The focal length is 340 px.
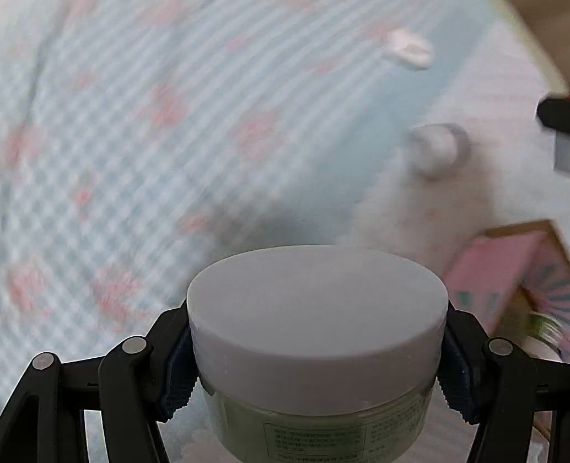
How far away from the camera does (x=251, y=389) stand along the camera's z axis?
2.83 inches

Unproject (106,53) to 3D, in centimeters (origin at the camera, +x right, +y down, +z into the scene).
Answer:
(-18.3, -17.0, 26.9)

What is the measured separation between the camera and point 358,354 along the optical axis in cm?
6.7

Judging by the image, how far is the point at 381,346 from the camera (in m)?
0.069

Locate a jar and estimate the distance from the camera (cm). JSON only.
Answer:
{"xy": [318, 351], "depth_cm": 6.8}

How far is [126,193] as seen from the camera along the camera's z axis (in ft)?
0.889

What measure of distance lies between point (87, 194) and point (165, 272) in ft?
0.320

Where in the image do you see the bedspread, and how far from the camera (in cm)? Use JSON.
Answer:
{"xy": [97, 130], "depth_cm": 26.5}

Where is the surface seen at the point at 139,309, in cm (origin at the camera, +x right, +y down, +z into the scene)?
(-12.4, 6.8, 26.5)

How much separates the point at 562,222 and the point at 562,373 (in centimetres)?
55.6

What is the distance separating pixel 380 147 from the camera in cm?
35.1

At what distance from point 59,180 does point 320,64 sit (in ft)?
0.960

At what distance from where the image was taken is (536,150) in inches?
17.27

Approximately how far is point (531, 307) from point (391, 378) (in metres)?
0.470

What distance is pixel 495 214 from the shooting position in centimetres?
39.6

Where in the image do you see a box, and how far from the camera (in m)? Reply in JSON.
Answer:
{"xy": [533, 290], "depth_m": 0.377}

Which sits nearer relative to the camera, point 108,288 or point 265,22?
point 108,288

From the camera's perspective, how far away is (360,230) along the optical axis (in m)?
0.335

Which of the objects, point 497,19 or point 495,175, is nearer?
point 495,175

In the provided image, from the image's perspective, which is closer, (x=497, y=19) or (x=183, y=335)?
(x=183, y=335)
